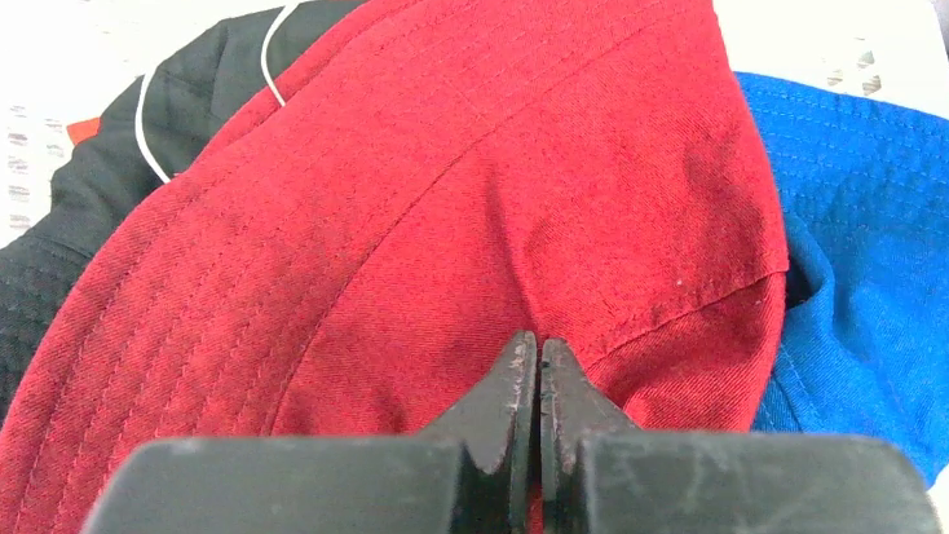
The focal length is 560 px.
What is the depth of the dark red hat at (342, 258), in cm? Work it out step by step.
Physical size ≈ 18.0 cm
Edges: (53, 324), (766, 163)
Size in pixels = √((766 − 53)² + (324 − 163)²) = 731 px
Distance from the camera = focal length × physical size ÷ size in pixels = 560 × 18.0 ÷ 731 = 13.8 cm
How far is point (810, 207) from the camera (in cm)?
17.8
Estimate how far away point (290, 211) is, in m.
0.140
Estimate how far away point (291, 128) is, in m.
0.146
